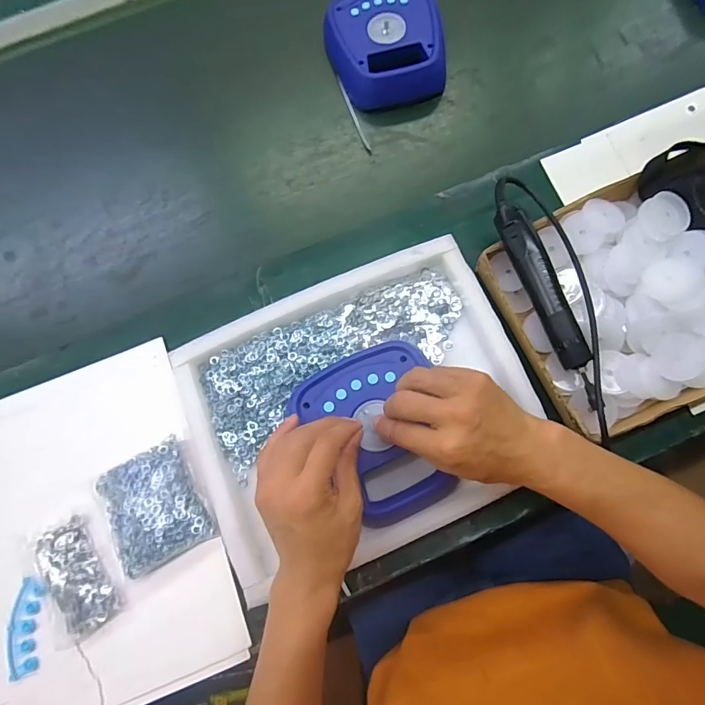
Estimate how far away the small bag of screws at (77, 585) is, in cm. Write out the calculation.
Edge pixels: (50, 526), (99, 629)
Physical size ≈ 12.3 cm
Size in pixels = √((99 − 50)² + (629 − 526)²) = 114 px
Focal length ≈ 420 px
Depth = focal length × physical size / size in pixels = 420 × 12.3 / 114 = 45.3 cm
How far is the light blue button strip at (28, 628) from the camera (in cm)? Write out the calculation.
Edge pixels: (29, 576), (19, 681)
Physical size ≈ 11.2 cm
Size in pixels = √((29 − 19)² + (681 − 576)²) = 105 px
Depth = focal length × physical size / size in pixels = 420 × 11.2 / 105 = 44.8 cm
